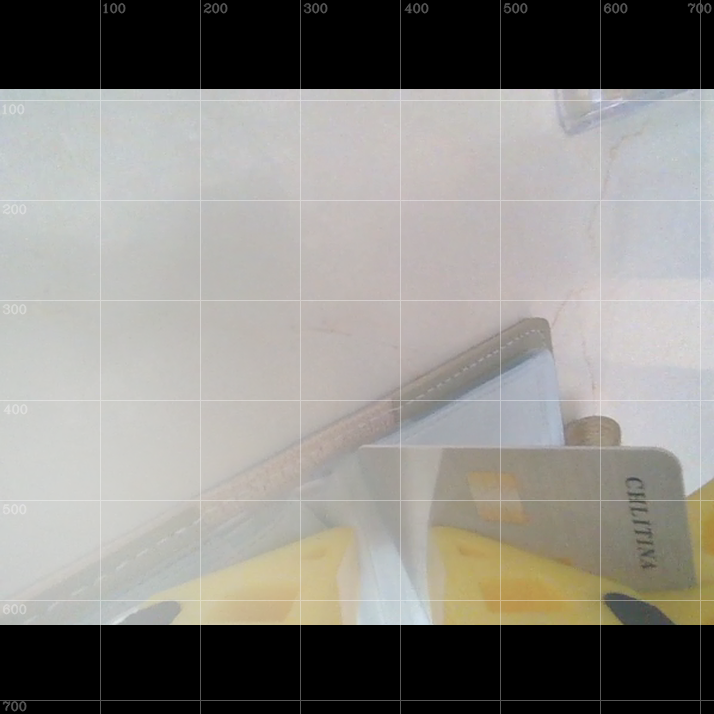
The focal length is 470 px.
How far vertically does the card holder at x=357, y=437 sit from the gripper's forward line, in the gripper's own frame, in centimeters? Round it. 2 cm up
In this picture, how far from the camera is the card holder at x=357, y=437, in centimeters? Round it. 9 cm
